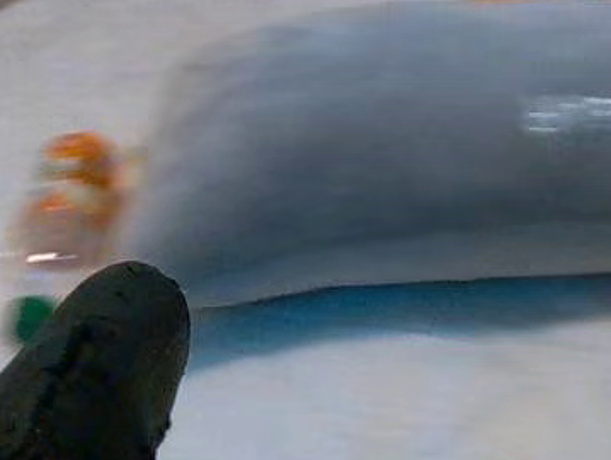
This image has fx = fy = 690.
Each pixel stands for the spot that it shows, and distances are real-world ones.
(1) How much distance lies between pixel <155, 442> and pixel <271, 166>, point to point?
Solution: 258 millimeters
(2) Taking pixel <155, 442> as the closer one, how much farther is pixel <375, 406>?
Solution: 271 millimeters
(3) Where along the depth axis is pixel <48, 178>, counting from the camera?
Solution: 493 millimeters
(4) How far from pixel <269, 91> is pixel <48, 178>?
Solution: 211 millimeters
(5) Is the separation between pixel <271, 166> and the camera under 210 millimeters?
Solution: Nope
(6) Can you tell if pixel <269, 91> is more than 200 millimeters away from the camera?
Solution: Yep
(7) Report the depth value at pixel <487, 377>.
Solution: 361 millimeters
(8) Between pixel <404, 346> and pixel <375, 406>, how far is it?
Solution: 44 millimeters
